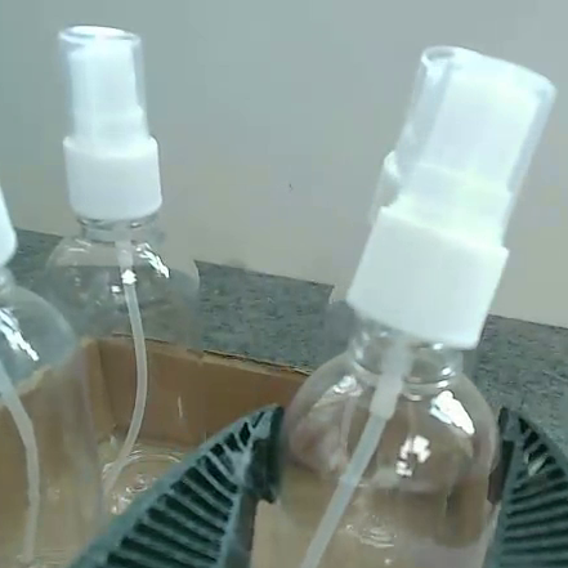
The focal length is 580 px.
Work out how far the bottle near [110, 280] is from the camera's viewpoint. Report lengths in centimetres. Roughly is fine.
Approximately 15 centimetres

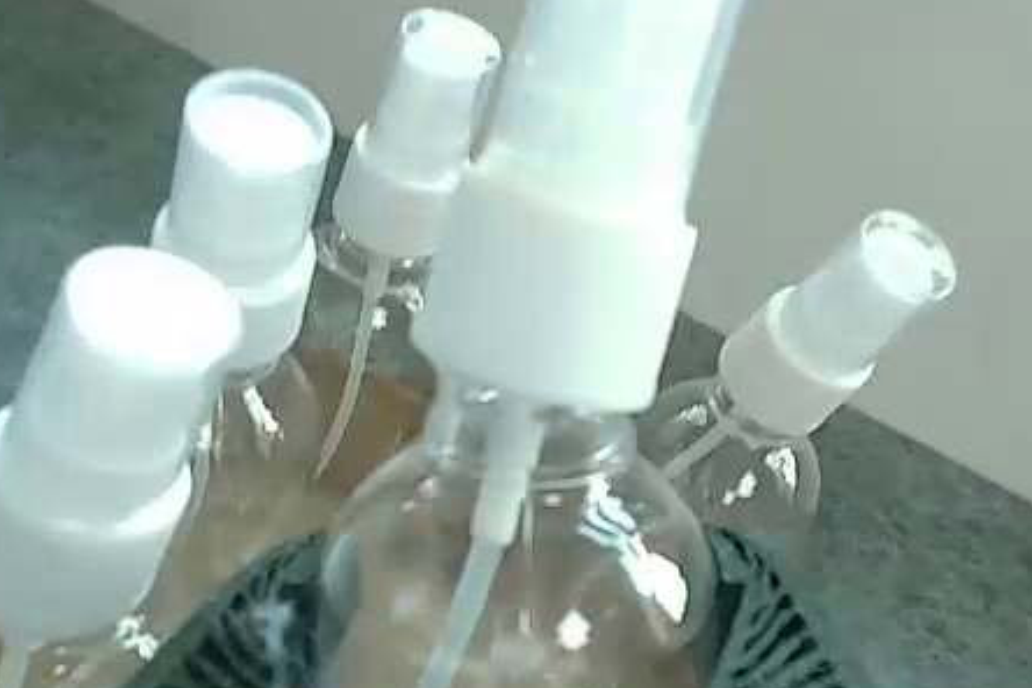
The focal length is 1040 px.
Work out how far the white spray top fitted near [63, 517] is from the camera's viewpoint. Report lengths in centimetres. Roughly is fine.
Approximately 11 centimetres

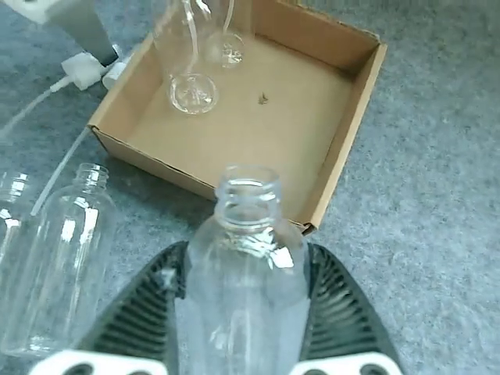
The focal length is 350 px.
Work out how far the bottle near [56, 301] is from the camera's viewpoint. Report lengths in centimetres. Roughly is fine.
Approximately 22 centimetres

